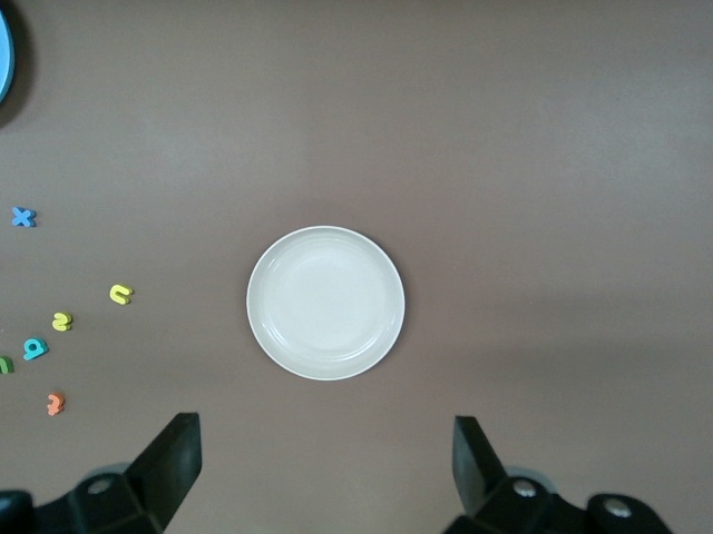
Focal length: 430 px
How far does the camera sit from pixel 643,455? Use cm. Round it. Use a full sentence.
=> From the viewpoint of this photo, pixel 643,455 is 57 cm away.
What is the Euclidean distance between pixel 176,267 and pixel 259,261? Use cm. Round it. Use a full sentence.
=> The segment joining pixel 176,267 and pixel 259,261 has a length of 12 cm.
How far does pixel 5,207 lie from the point of view of this shot? Use cm. Round it. Use a full sentence.
=> Pixel 5,207 has a depth from the camera of 57 cm.
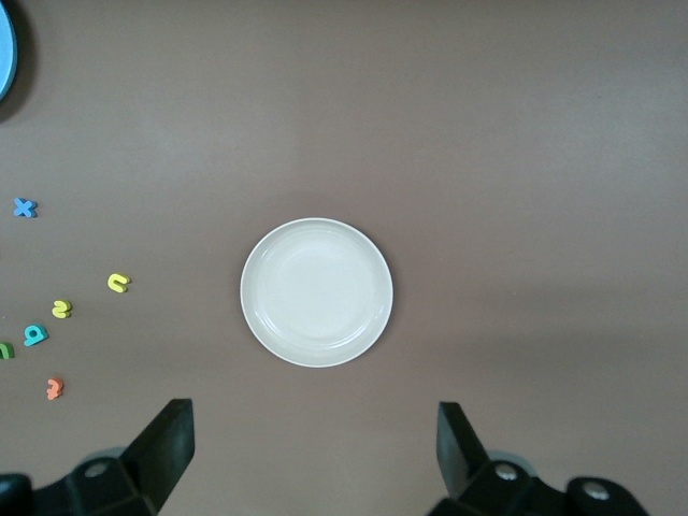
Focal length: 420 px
How far does the camera sit from pixel 183,174? Use cm. Round it. Use a full sentence.
=> From the viewpoint of this photo, pixel 183,174 is 55 cm away.
What is the Euclidean distance between pixel 49,463 and pixel 339,267? Use cm. Round it. Use a full sentence.
=> The segment joining pixel 49,463 and pixel 339,267 has a length of 54 cm.
How far does pixel 339,267 lie from the point of view of this shot? Use cm. Round it. Use a full sentence.
=> Pixel 339,267 has a depth from the camera of 55 cm.
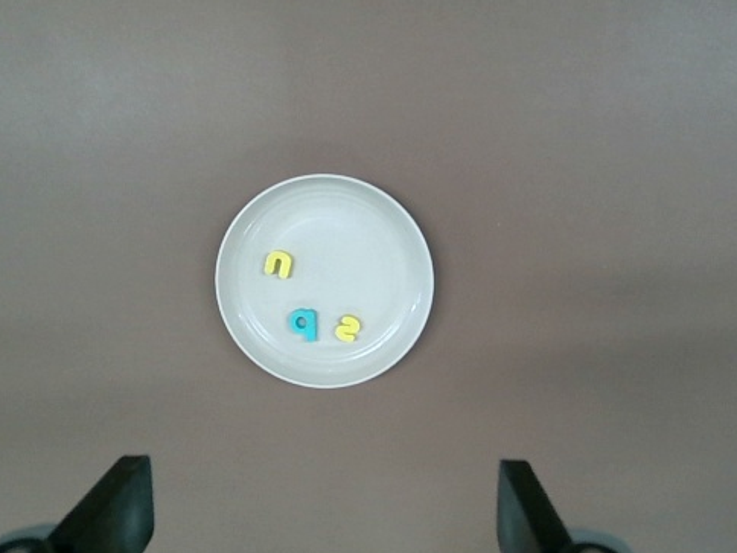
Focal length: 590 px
How far does the camera sit from pixel 265,140? Use cm. Round it. Use a full sentence.
=> From the viewpoint of this photo, pixel 265,140 is 54 cm away.
What is the Euclidean distance between pixel 372,96 and pixel 609,535? Use cm. Round it. Use a full sentence.
=> The segment joining pixel 372,96 and pixel 609,535 has a length of 50 cm.
How far does pixel 82,15 lie from the point of view of this shot? Use cm. Round it. Use a full sentence.
=> Pixel 82,15 has a depth from the camera of 52 cm.
